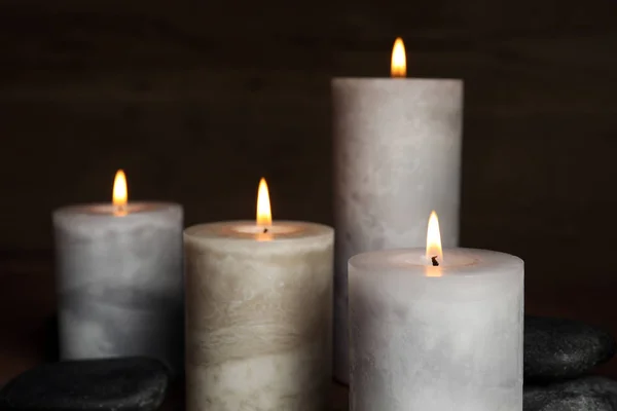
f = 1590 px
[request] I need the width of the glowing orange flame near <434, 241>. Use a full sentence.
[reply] The estimated width of the glowing orange flame near <434, 241> is 6 millimeters.
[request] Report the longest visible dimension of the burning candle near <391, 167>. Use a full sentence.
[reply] In real life, the burning candle near <391, 167> is about 167 millimeters long.
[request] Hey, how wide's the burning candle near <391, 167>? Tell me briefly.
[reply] The width of the burning candle near <391, 167> is 62 millimeters.
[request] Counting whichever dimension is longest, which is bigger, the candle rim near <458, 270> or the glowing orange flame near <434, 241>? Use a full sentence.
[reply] The larger object between the candle rim near <458, 270> and the glowing orange flame near <434, 241> turns out to be the candle rim.
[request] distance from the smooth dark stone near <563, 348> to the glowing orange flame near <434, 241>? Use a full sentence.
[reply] The Euclidean distance from the smooth dark stone near <563, 348> to the glowing orange flame near <434, 241> measures 103 millimeters.
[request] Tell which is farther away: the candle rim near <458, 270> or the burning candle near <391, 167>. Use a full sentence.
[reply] Between the candle rim near <458, 270> and the burning candle near <391, 167>, the more distant from the lens is the burning candle.
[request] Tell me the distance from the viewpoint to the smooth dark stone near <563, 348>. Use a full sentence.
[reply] In this image, the depth of the smooth dark stone near <563, 348> is roughly 729 millimeters.
